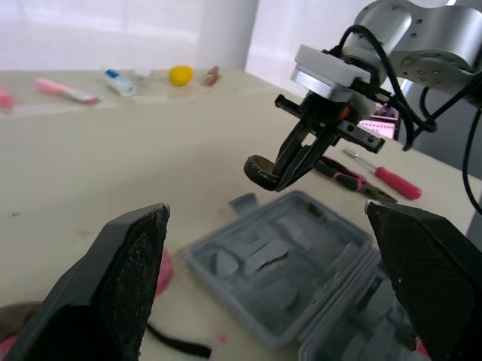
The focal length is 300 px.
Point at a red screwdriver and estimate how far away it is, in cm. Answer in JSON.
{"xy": [401, 184], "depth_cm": 50.7}
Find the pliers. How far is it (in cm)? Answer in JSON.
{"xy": [328, 167], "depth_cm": 50.0}
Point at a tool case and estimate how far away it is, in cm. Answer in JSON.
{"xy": [297, 272], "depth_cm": 28.8}
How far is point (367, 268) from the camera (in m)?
0.298
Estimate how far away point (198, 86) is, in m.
0.755
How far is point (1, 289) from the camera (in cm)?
21.7
